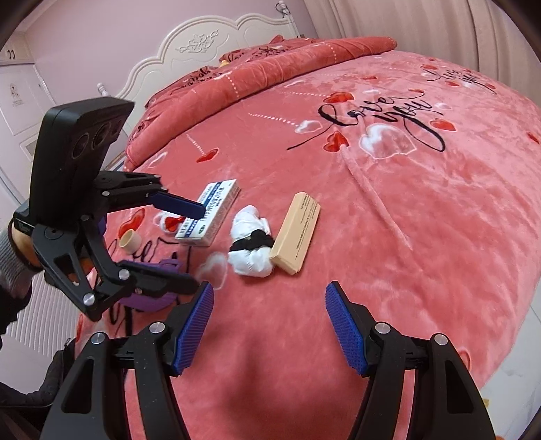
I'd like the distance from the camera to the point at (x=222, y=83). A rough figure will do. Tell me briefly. 27 inches or so.
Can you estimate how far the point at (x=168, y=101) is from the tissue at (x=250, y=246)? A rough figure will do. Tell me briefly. Just about 44 inches.
